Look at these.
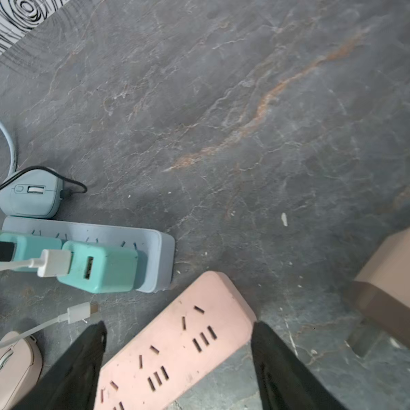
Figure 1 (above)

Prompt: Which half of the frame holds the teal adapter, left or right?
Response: Left.

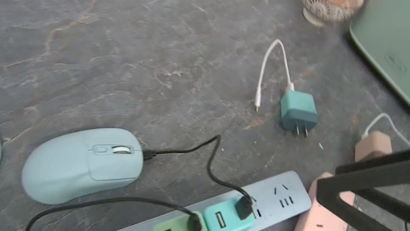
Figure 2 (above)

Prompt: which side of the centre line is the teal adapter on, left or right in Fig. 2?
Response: Right.

